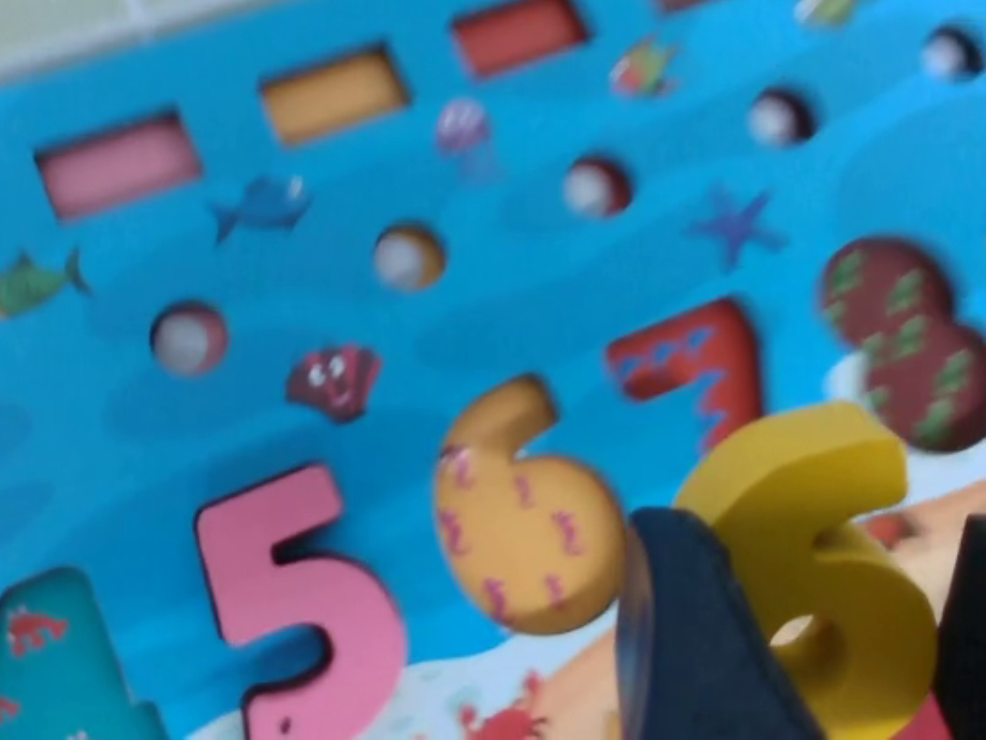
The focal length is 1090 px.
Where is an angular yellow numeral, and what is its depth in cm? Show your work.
Location: (780, 489)
Endpoints: (755, 422), (928, 686)
Apparent size = √((928 − 755)² + (686 − 422)²) = 316 px
Real size ≈ 3.3 cm
Depth = focal length × real size / apparent size = 1090 × 3.3 / 316 = 11.4 cm
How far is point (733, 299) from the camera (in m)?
0.186
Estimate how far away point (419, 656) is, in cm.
16.4
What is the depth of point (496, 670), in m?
0.165
